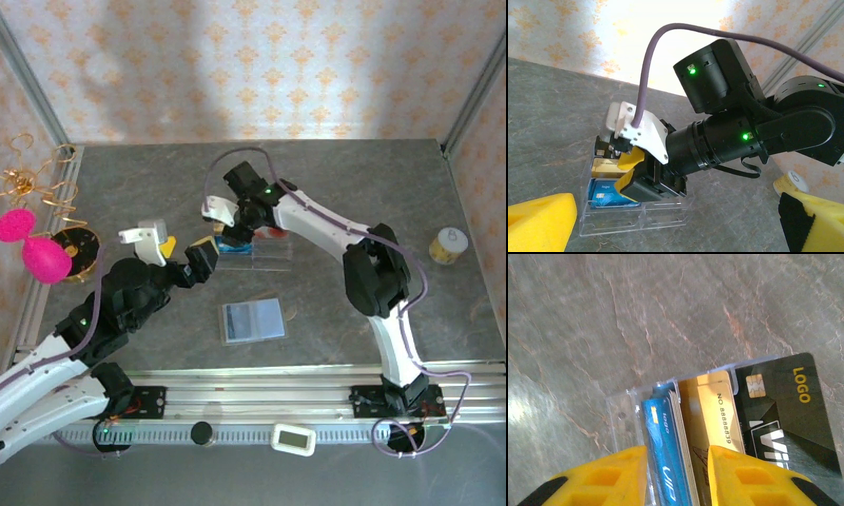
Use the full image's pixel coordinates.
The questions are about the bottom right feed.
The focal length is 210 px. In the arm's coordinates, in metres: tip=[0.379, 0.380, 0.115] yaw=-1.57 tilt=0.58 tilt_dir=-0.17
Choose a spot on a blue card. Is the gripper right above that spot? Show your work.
Blue card: pixel (663, 453)
Spot straight below the gripper: (675, 448)
Offset right in the picture: about -0.005 m
Offset up in the picture: about -0.009 m
Picture right, in the arm's axes = (cos(yaw), sin(yaw)) = (cos(-1.57), sin(-1.57)) = (0.001, -1.000)
Picture up, in the arm's axes = (-sin(yaw), cos(yaw)) = (1.000, 0.001)
Move = offset right * picture right + offset up * picture up = -0.005 * (0.001, -1.000) + (-0.009) * (1.000, 0.001) = (-0.009, 0.005) m
Goal = tip + move = (0.379, 0.380) + (-0.009, 0.005) = (0.370, 0.385) m
Distance to move = sqrt((-0.009)^2 + 0.005^2) = 0.010 m
Lined up (within 0.02 m)? 0.010 < 0.02, so yes
